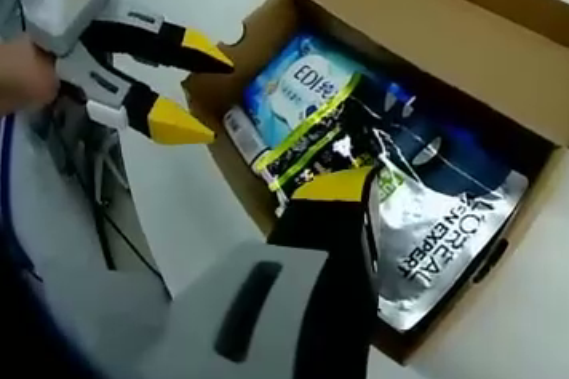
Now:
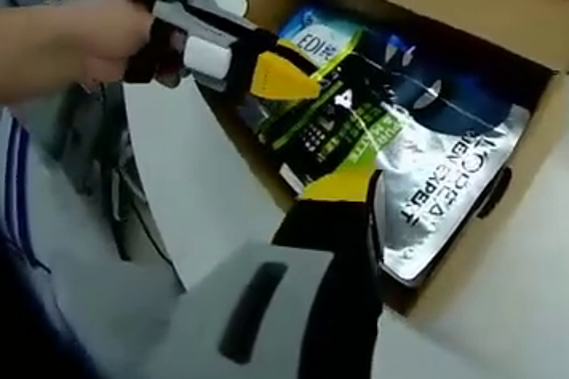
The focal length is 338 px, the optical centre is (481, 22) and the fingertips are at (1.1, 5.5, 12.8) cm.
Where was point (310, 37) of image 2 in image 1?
[308, 69]
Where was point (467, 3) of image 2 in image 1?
[470, 54]
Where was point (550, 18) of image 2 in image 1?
[554, 74]
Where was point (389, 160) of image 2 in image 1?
[388, 215]
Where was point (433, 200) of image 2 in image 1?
[430, 258]
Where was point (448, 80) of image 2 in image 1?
[447, 137]
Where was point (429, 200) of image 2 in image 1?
[426, 258]
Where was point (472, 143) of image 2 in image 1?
[470, 204]
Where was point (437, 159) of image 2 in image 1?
[435, 218]
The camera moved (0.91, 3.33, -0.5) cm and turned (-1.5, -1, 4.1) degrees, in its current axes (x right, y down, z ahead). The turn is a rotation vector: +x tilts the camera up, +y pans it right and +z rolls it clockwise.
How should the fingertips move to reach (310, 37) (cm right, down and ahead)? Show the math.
Same point in image 1: (308, 69)
Lens distortion: too large to triangulate
Depth ~ 29.6 cm
Right of the camera ~ -16.5 cm
Down from the camera ~ 1.4 cm
Offset = (right, down, depth) - fingertips = (-16.5, 1.4, 29.6) - (1.1, 5.5, 12.8) = (-17.6, -4.1, 16.8) cm
Would closing now pinch that exact spot? no
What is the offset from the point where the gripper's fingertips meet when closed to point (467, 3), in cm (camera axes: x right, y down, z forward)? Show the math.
Same point in image 1: (470, 54)
Lens distortion: small
Corrected for the turn = (470, 54) rotated by (1.5, 1, -4.1) degrees = (478, 46)
Parallax in y = 46 - 3 = 43 px
Pixels from centre = 46 - 22 = 24 px
Depth = (focal length * move down - pixels from centre * move ahead) / parallax = (338 * 3.33 - 24 * (-0.5)) / 43 = (1125.54 - (-12)) / 43 = 1137.54 / 43 = 26.5 cm
Right of the camera = (x - centre x) * depth / focal length = (467 - 481) * 26.5 / 338 = -1.1 cm
Down from the camera = (y - centre y) * depth / focal length = (3 - 22) * 26.5 / 338 = -1.5 cm
Offset = (right, down, depth) - fingertips = (-1.1, -1.5, 26.5) - (1.1, 5.5, 12.8) = (-2.2, -7.0, 13.7) cm
Would closing now pinch that exact spot? no
